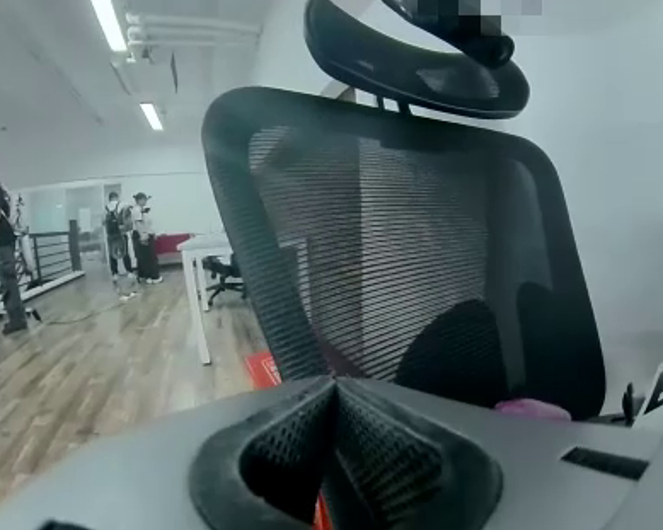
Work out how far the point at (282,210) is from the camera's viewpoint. ~0.18 m.
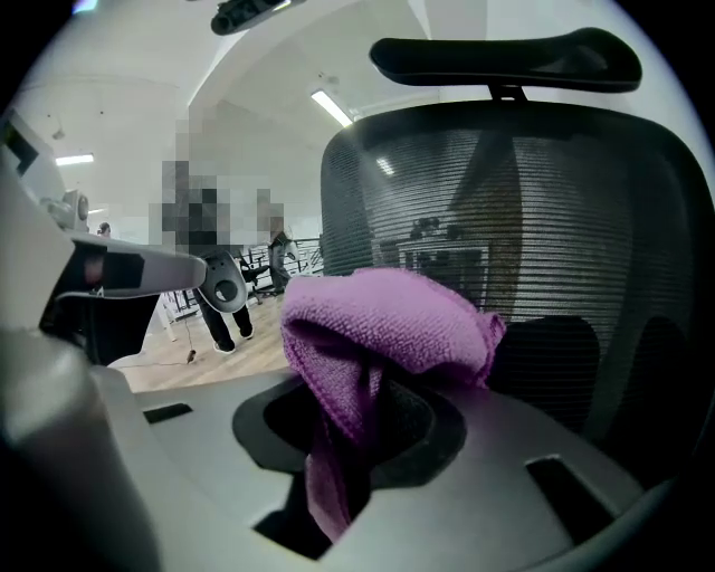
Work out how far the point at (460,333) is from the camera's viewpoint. ~0.06 m.
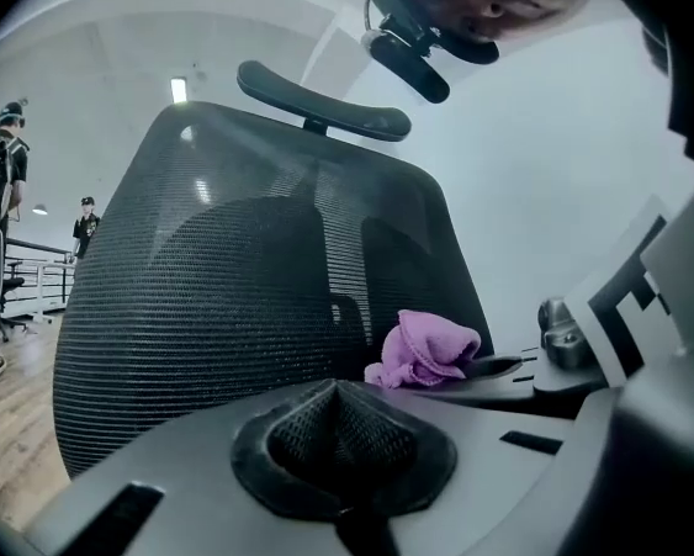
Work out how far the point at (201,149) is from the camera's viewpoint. ~0.15 m.
